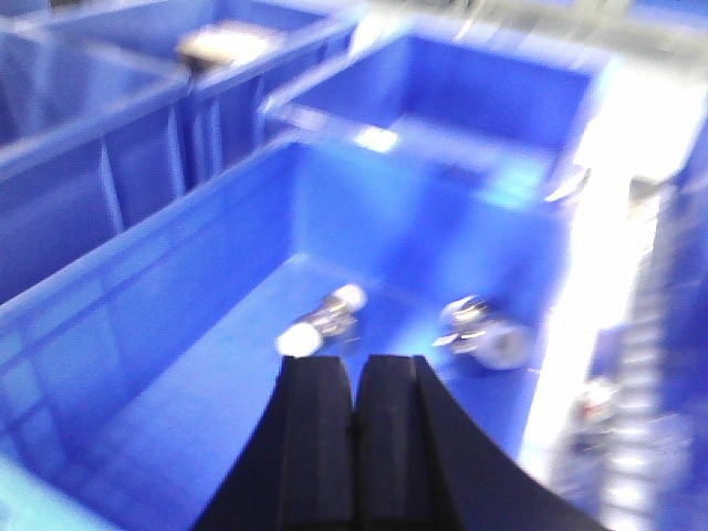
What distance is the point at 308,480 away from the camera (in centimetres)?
7.8

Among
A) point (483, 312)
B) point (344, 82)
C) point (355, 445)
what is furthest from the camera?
point (344, 82)

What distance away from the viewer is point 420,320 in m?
0.55

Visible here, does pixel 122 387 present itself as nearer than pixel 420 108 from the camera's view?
Yes

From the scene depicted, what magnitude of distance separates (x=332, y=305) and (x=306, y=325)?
0.04 meters

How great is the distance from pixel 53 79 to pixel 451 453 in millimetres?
795

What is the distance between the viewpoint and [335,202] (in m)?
0.58

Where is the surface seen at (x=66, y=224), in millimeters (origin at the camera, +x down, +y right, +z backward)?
(-23, -267, -513)

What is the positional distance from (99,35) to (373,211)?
1.670ft

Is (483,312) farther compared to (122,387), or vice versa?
(483,312)

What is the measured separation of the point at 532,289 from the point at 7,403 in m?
0.44

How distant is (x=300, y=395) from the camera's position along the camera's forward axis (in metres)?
0.10

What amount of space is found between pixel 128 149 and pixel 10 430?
0.29 m

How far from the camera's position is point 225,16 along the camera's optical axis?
3.154 ft

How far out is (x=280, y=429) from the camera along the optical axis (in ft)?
0.29

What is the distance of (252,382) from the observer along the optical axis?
1.565 ft

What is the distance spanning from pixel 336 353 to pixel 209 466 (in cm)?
17.8

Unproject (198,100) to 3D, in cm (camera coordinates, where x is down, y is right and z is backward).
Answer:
(-16.5, -17.3, -61.0)

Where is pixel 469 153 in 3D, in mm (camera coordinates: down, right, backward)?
(-151, 183, -868)

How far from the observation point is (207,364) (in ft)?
1.60

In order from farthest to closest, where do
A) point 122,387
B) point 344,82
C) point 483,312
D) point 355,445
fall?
point 344,82 > point 483,312 > point 122,387 > point 355,445

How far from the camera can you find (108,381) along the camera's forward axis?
0.42 metres

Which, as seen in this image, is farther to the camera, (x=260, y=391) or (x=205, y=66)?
(x=205, y=66)
